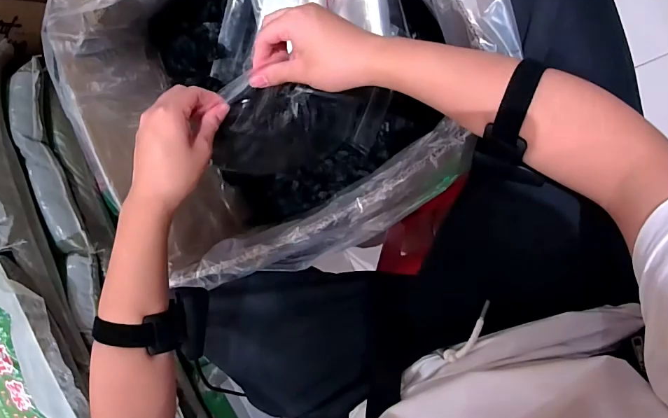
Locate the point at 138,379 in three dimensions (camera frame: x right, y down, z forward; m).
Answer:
(-0.161, 0.146, 0.314)

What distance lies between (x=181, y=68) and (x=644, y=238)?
0.72m

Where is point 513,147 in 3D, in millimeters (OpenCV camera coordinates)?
(137, -45, 305)

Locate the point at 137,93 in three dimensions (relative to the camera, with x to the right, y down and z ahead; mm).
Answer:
(-302, -179, 598)

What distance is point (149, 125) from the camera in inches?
13.88

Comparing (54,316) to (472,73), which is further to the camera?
(54,316)

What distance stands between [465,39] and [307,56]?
0.14 meters

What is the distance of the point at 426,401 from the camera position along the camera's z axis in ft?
1.03

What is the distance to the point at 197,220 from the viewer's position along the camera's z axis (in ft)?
2.04

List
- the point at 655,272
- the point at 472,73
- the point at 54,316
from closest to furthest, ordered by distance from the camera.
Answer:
the point at 655,272, the point at 472,73, the point at 54,316

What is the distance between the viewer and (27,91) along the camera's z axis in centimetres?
63.4

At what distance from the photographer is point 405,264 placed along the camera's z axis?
66.2 cm

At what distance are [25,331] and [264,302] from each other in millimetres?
385

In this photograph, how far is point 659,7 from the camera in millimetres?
661

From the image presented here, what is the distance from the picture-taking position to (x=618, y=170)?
0.815 feet

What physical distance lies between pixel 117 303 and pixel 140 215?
3.13 inches

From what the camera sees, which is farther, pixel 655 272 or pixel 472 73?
pixel 472 73

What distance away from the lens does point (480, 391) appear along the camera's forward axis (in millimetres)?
296

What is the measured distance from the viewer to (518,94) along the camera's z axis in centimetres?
28.2

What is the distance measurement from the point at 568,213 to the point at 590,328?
0.11 m

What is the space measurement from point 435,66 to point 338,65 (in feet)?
0.27

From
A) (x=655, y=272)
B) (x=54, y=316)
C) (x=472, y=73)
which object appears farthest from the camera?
(x=54, y=316)
